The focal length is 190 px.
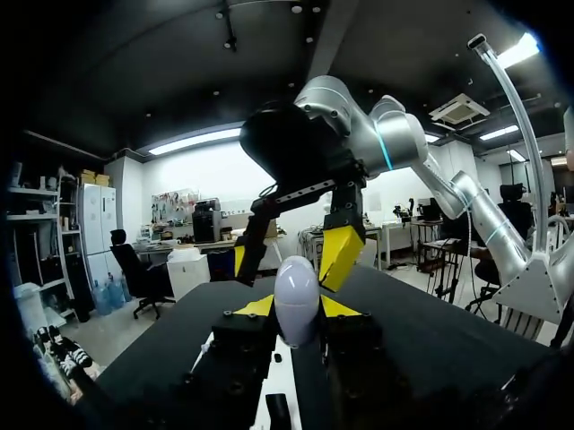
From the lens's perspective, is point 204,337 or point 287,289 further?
point 204,337

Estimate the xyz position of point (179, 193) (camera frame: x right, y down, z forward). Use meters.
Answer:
(-2.184, -0.593, 2.906)

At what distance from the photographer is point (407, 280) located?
2243mm

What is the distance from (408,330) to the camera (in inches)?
10.56

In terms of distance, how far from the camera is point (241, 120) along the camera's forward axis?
9.667 feet

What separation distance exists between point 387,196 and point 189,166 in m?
3.75

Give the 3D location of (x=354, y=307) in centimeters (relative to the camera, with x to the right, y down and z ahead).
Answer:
(12.8, 19.3, 40.3)

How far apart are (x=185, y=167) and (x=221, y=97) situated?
4.776 ft

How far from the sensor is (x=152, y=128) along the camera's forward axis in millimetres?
2480

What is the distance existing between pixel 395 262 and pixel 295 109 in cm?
350.2

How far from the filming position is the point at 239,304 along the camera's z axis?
18.81 inches

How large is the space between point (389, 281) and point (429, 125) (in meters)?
4.23

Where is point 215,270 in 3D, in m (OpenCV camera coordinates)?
(-1.288, 0.692, 2.632)

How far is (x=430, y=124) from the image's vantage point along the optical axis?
297.3 cm

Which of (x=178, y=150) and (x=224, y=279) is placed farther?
(x=178, y=150)

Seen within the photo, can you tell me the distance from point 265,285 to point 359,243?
0.56m

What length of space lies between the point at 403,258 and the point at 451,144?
3.14 metres

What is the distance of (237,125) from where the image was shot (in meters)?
2.60

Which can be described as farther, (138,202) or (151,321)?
(138,202)

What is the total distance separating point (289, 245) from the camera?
3105 mm

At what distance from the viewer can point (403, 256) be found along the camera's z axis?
3.27 m

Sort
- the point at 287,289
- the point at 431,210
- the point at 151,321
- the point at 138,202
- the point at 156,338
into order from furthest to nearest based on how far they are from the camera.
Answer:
the point at 138,202 > the point at 431,210 > the point at 151,321 > the point at 156,338 > the point at 287,289

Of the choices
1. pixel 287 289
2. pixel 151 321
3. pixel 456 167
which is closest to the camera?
pixel 287 289
